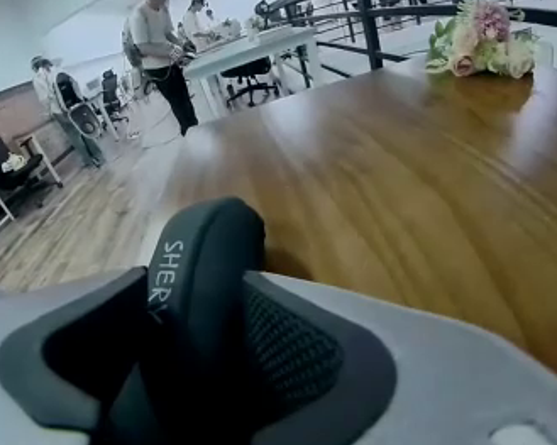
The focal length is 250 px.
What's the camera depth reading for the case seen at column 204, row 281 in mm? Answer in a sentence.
In camera coordinates, the case seen at column 204, row 281 has a depth of 117 mm.

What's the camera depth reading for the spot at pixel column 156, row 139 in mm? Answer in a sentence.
In camera coordinates, the spot at pixel column 156, row 139 has a depth of 2670 mm.

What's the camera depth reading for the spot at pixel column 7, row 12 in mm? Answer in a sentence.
In camera coordinates, the spot at pixel column 7, row 12 has a depth of 1488 mm.

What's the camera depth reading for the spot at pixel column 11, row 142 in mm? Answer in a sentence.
In camera coordinates, the spot at pixel column 11, row 142 has a depth of 2083 mm.

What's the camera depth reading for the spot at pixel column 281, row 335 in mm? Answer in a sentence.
In camera coordinates, the spot at pixel column 281, row 335 has a depth of 87 mm.

